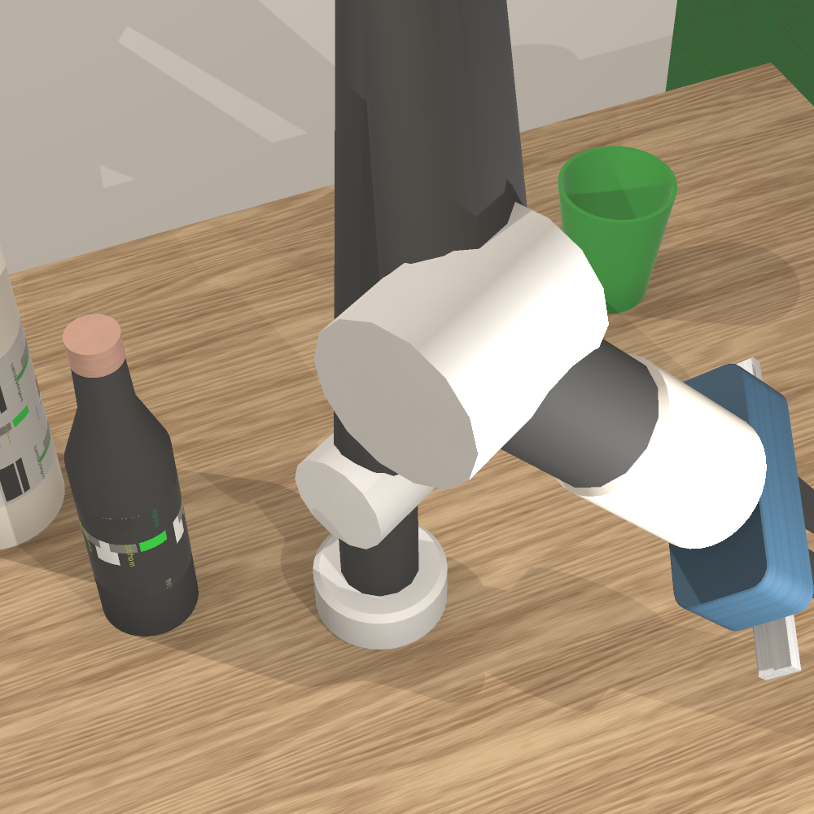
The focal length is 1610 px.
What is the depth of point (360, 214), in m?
0.730
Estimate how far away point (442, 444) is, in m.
0.472
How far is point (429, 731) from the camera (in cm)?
93.5
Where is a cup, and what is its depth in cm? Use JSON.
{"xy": [617, 196], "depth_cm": 116.4}
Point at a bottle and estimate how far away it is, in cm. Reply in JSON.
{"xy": [125, 488], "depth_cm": 88.0}
